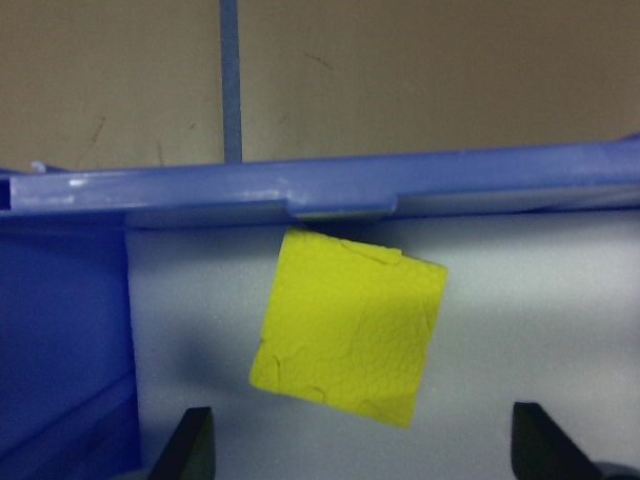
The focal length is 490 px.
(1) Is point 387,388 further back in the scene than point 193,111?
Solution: no
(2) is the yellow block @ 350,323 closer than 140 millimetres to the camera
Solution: no
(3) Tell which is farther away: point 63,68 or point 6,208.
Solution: point 63,68
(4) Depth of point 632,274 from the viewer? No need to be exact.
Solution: 230 millimetres
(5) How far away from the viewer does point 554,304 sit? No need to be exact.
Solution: 232 millimetres
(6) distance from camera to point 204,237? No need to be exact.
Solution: 235 millimetres
